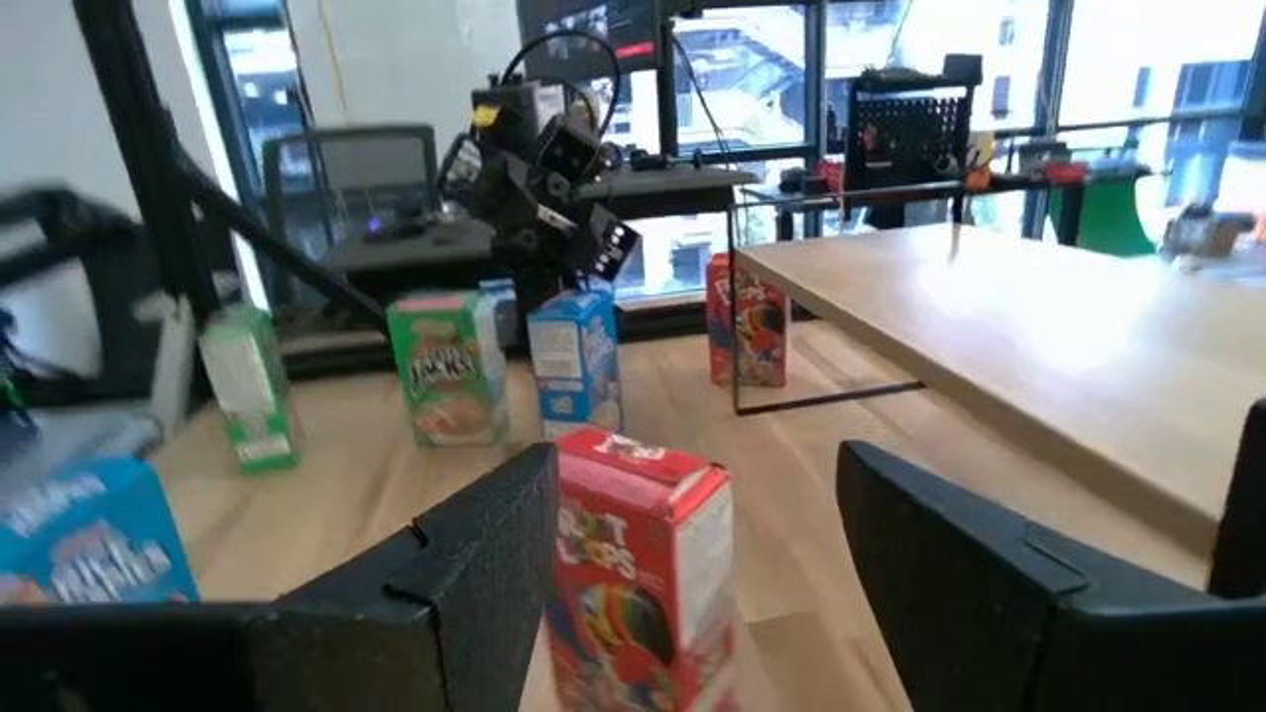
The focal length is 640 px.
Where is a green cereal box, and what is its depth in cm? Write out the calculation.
Pixel: (450, 358)
Edges: (439, 296), (464, 444)
Size in pixels = √((464 − 439)² + (444 − 296)²) = 150 px
Real size ≈ 12.6 cm
Depth = focal length × real size ÷ size in pixels = 640 × 12.6 ÷ 150 = 53.8 cm
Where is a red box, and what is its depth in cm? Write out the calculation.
Pixel: (754, 366)
Edges: (709, 320), (788, 320)
Size in pixels = 788 − 709 = 79 px
Real size ≈ 7.4 cm
Depth = focal length × real size ÷ size in pixels = 640 × 7.4 ÷ 79 = 59.9 cm
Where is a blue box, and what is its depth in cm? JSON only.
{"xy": [574, 319], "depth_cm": 45.1}
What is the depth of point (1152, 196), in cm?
400.4
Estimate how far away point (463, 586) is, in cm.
6.6
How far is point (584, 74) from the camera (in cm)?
127.1
